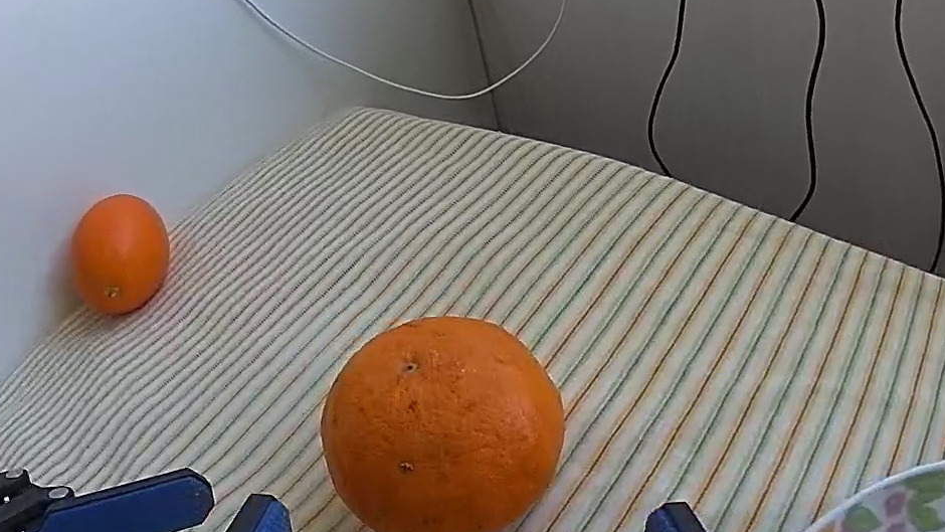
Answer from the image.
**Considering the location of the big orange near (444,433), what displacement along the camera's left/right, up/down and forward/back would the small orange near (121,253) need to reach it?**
18.4 cm to the right, 7.4 cm down and 14.3 cm back

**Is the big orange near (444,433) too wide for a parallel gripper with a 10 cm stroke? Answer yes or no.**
no

